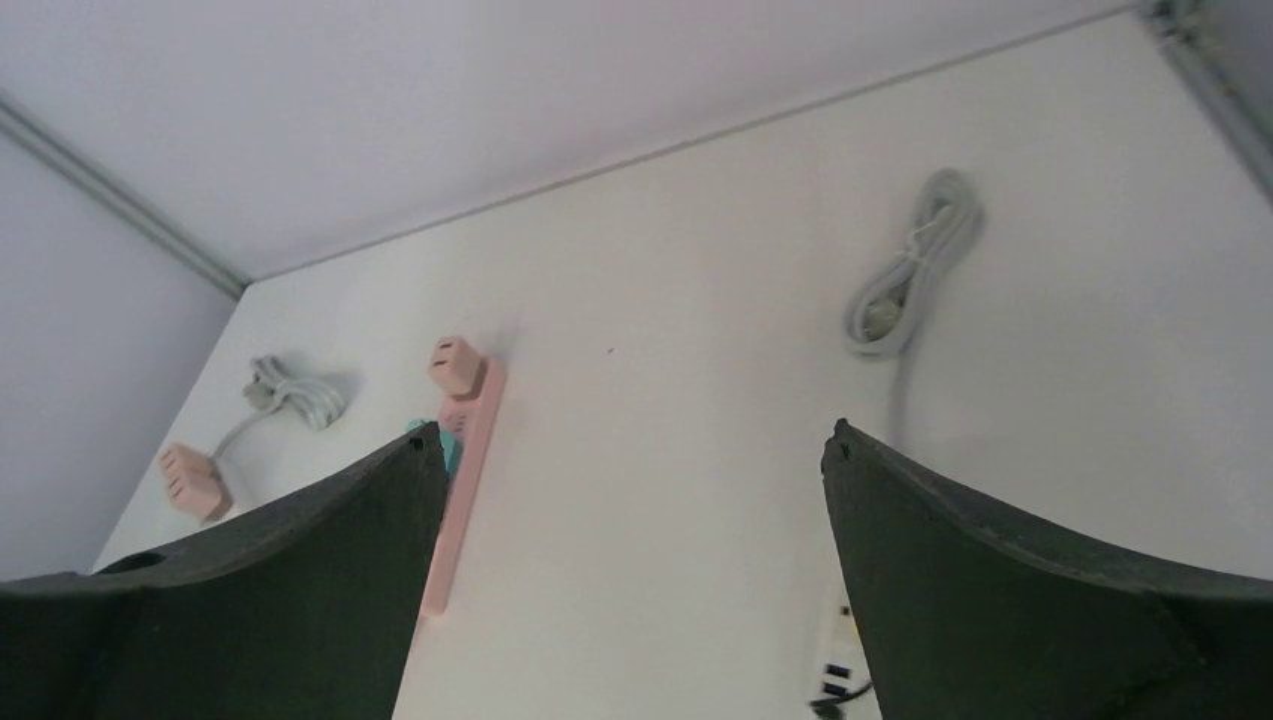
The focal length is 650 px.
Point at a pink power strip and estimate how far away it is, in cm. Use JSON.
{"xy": [466, 374], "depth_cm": 55.5}
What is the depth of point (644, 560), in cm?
45.1
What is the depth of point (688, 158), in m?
0.687
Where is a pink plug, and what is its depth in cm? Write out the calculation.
Position in the image: (197, 491)
Edge pixels: (166, 495), (217, 470)
Size in pixels = sqrt((217 - 166)^2 + (495 - 470)^2) = 57 px
Physical size ≈ 5.3 cm
Distance = focal length * physical size / size in pixels = 650 * 5.3 / 57 = 60.4 cm
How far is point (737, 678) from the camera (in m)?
0.384
